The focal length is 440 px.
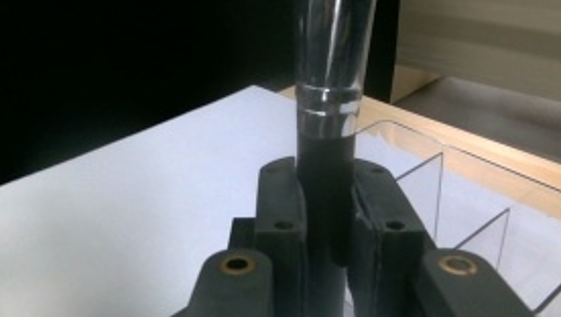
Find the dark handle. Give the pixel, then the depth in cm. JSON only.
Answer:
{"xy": [320, 261], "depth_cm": 8.6}

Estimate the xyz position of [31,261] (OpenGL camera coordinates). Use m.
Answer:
(-0.198, -0.082, -0.348)

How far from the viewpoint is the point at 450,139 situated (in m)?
0.46

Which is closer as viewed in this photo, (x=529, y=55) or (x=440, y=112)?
(x=529, y=55)

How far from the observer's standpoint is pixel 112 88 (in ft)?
2.61

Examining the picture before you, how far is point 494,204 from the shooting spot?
0.22 metres

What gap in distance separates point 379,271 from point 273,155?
1.200 ft

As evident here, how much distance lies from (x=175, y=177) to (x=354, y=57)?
377mm

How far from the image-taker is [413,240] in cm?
7.1

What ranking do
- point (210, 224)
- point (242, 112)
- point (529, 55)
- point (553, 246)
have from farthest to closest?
point (529, 55) > point (242, 112) > point (210, 224) > point (553, 246)

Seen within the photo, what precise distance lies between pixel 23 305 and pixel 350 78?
0.33 meters

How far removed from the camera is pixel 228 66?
93.7 centimetres

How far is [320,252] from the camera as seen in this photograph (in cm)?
8.5

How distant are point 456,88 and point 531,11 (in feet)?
2.38

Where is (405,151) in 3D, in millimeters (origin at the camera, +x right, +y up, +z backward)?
(73, 4, -256)

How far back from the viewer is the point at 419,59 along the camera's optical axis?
1.62 meters

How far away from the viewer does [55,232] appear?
0.38m

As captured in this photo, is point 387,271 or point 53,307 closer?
point 387,271
